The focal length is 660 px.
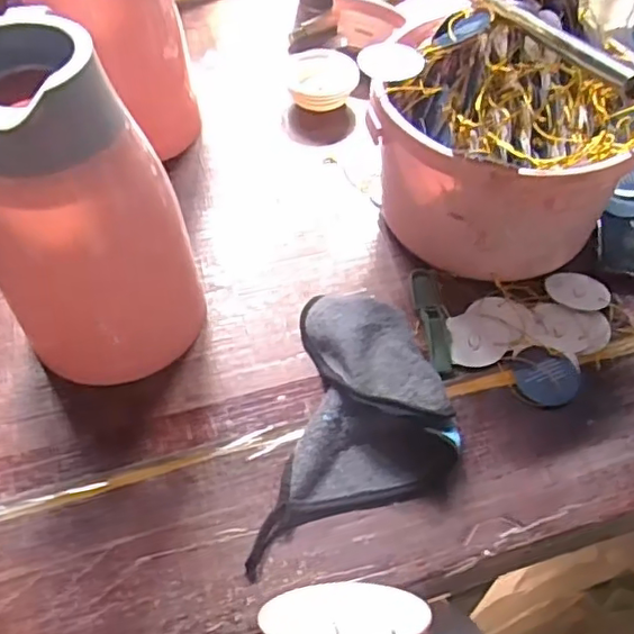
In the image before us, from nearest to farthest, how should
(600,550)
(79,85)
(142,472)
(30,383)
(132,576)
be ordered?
(79,85) → (132,576) → (142,472) → (30,383) → (600,550)

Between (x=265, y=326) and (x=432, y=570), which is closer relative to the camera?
(x=432, y=570)

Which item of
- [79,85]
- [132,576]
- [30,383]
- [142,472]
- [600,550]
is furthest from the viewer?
[600,550]

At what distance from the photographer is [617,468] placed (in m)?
0.455

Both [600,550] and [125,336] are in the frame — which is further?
[600,550]

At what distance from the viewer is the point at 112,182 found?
16.81 inches

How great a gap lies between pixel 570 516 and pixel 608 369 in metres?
0.131

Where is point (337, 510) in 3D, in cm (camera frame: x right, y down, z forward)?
(1.4, 13.2, 44.5)

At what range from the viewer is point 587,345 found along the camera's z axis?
1.688 feet

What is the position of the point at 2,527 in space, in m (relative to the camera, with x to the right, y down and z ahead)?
(-0.206, 0.139, 0.439)

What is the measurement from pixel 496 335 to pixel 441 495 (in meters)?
0.143

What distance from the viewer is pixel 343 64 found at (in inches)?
27.55

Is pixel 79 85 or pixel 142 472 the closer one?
pixel 79 85

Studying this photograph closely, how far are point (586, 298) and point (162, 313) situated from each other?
0.344 metres

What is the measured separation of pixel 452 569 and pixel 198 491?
0.581 ft

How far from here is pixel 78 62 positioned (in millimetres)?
375

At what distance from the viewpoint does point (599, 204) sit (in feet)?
1.686

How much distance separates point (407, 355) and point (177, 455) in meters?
0.180

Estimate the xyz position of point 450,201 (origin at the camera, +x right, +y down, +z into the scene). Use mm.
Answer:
(101, -87, 498)

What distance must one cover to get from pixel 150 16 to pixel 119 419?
0.364 metres

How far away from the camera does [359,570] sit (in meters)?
0.416

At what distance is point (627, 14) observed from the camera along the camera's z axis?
1.696 metres

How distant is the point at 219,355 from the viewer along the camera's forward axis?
52.0 cm
